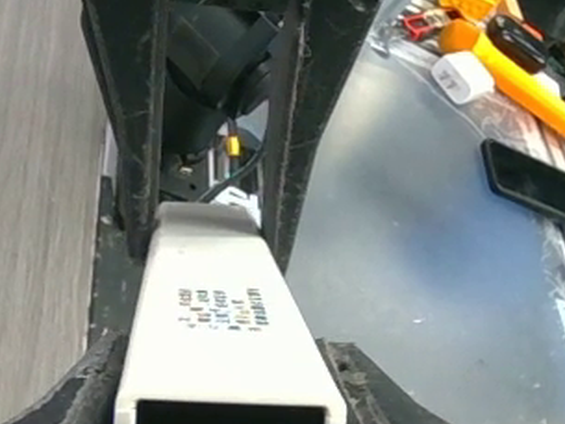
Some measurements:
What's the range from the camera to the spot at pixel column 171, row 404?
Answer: 9.5 cm.
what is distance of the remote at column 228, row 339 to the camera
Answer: 11.7 cm.
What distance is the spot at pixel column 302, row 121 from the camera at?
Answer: 19.0 cm.
